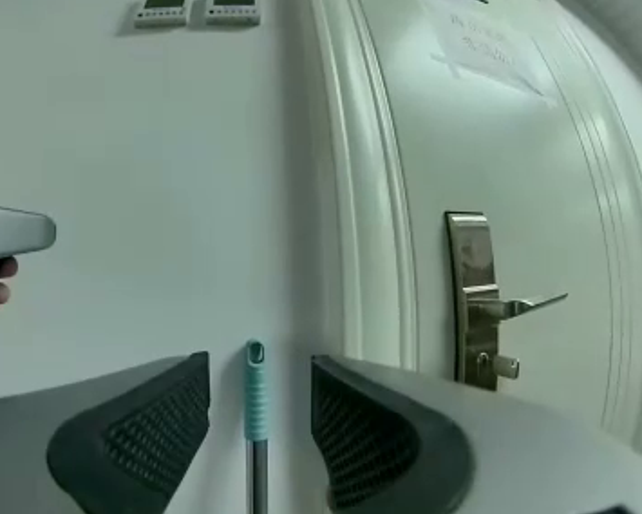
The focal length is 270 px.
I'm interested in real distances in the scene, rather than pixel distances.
The Euclidean distance from the spot at pixel x=378, y=38 to the spot at pixel x=400, y=8 measures 0.140 m.
Seen from the camera, the spot at pixel x=18, y=276 lies at a depth of 0.193 m.
The z-distance from the camera to the spot at pixel x=368, y=290 is 0.302 m.
Relative to the camera, the spot at pixel x=378, y=38 sits at a depth of 0.387 m.
The camera depth at the spot at pixel x=465, y=364 is 0.357 m.
The depth of the spot at pixel x=371, y=199 is 0.325 m.
The distance from the camera to the spot at pixel x=91, y=138 is 0.234 m.
Taking depth into account, the spot at pixel x=18, y=276 and the spot at pixel x=91, y=138 are 0.189 m apart.
